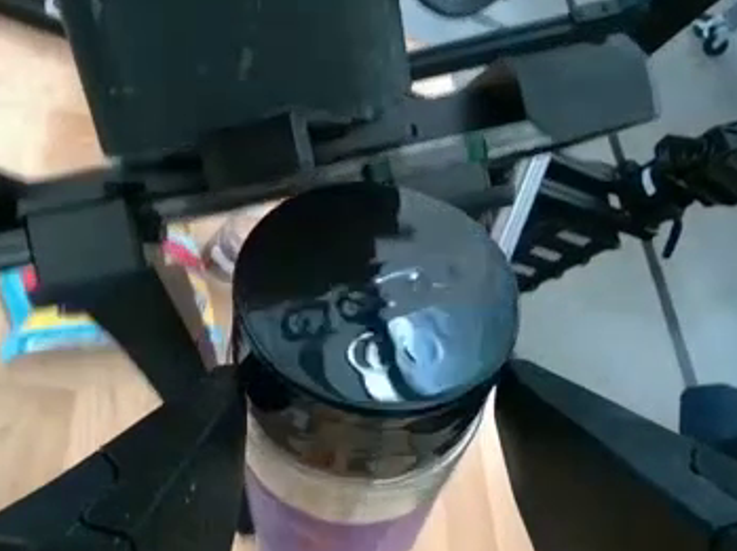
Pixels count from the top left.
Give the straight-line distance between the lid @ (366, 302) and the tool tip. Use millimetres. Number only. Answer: 16
